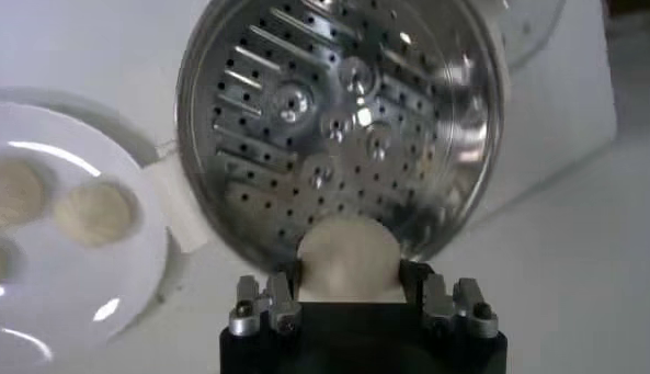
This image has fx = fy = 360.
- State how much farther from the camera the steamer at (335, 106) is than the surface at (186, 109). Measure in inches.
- 3.7in.
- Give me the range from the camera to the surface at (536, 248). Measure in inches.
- 20.2in.
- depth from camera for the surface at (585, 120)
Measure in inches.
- 25.5in.
